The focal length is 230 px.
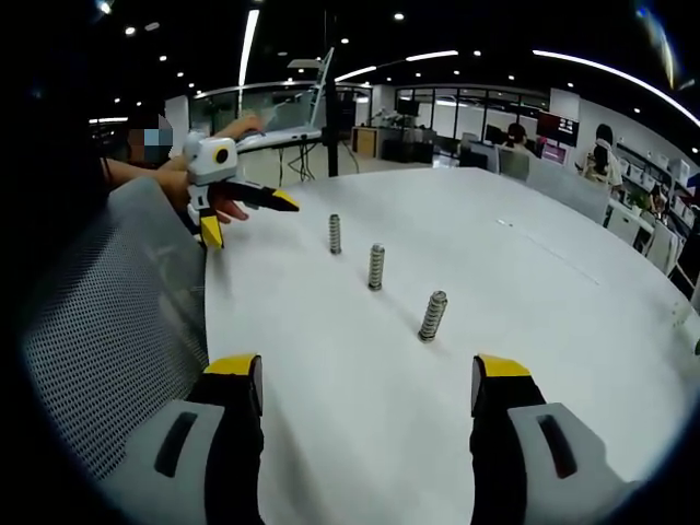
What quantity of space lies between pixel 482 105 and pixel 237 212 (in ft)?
19.007

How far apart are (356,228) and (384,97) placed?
627.3 cm

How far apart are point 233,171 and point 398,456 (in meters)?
0.378

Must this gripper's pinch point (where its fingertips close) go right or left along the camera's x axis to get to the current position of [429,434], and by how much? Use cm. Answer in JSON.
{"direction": "right", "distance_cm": 4.8}

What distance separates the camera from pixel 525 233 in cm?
41.9

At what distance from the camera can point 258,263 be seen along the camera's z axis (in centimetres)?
31.7

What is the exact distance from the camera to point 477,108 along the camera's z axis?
157.91 inches

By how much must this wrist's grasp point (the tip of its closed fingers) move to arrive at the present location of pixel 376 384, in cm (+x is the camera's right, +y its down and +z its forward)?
(1.1, 4.1, 4.5)

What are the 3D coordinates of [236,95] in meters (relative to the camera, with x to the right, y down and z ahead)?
(-2.918, -3.909, 3.940)

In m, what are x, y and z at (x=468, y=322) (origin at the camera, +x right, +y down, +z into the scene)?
(0.119, 0.068, 0.225)

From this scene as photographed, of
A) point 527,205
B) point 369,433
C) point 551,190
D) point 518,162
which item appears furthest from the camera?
point 518,162

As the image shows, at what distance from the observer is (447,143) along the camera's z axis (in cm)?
430.6

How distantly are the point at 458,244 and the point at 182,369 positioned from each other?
0.423 m

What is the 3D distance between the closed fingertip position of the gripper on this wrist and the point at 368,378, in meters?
0.063

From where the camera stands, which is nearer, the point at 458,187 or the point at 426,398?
the point at 426,398

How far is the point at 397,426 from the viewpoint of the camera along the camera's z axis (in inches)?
5.46

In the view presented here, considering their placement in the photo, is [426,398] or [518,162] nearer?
[426,398]

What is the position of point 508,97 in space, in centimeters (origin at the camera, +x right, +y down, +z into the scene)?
(331.0, -359.0, 340.2)

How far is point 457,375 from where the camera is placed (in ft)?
0.566

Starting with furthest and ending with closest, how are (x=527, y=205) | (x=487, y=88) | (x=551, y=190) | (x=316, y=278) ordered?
(x=487, y=88) > (x=551, y=190) > (x=527, y=205) > (x=316, y=278)

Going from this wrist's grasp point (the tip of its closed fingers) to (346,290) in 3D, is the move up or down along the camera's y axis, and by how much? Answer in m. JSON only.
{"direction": "up", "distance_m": 0.025}

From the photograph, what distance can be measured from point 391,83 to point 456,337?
22.014 feet

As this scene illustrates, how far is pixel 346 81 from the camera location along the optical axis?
473.7cm

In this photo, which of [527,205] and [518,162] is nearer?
[527,205]

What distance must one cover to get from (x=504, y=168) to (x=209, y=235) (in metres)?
2.394

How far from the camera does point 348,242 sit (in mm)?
366

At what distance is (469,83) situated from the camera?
3.756m
